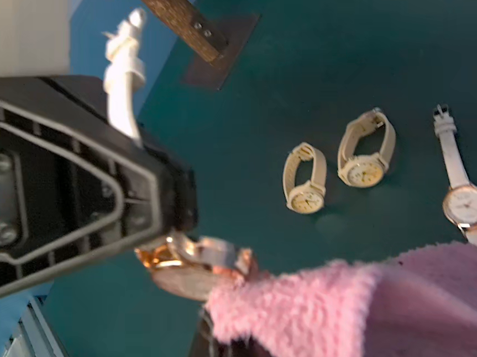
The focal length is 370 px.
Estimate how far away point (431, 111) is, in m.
0.333
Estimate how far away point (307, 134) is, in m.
0.424
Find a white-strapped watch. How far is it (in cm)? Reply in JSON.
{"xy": [362, 171], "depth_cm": 32.7}
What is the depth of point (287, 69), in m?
0.511
